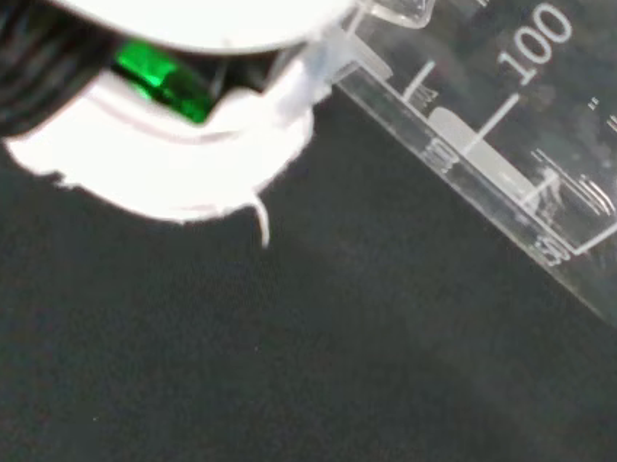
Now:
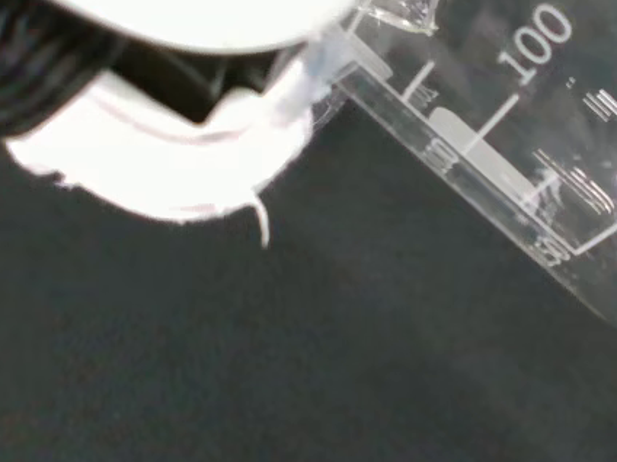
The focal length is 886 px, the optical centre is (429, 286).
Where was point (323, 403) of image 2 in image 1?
[310, 401]
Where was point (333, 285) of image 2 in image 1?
[320, 279]
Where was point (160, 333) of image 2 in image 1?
[139, 331]
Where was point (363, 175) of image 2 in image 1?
[349, 163]
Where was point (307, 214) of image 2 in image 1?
[292, 204]
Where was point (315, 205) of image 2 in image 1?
[299, 195]
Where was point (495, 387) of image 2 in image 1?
[485, 381]
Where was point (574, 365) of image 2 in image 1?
[563, 357]
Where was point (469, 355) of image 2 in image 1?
[458, 349]
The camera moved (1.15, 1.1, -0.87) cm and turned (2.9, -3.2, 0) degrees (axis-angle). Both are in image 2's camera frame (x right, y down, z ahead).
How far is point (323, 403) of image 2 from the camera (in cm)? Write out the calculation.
Same point in image 1: (310, 401)
Lens distortion: small
With the camera's turn undone = (310, 401) rotated by (-2.9, 3.2, 0) degrees = (359, 446)
Shift in y = 446 - 403 = 43 px
Pixels from centre = 446 - 286 = 160 px
Depth = (focal length * move down - pixels from centre * move ahead) / shift = (886 * 1.1 - 160 * (-0.87)) / 43 = (974.6 - (-139.2)) / 43 = 1113.8 / 43 = 25.9 cm
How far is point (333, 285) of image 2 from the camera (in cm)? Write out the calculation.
Same point in image 1: (320, 279)
Lens distortion: small
With the camera's turn undone = (320, 279) rotated by (-2.9, 3.2, 0) degrees = (370, 324)
Shift in y = 324 - 285 = 39 px
Pixels from centre = 324 - 286 = 38 px
Depth = (focal length * move down - pixels from centre * move ahead) / shift = (886 * 1.1 - 38 * (-0.87)) / 39 = (974.6 - (-33.06)) / 39 = 1007.66 / 39 = 25.8 cm
